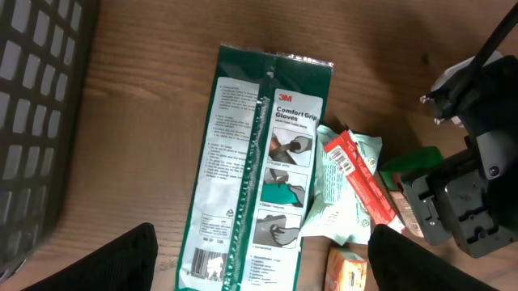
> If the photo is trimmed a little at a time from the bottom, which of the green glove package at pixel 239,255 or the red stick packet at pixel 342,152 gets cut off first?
The green glove package
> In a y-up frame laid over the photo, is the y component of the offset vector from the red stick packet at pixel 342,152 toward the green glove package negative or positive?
Negative
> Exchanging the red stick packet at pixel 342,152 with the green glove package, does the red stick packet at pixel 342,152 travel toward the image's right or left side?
Left
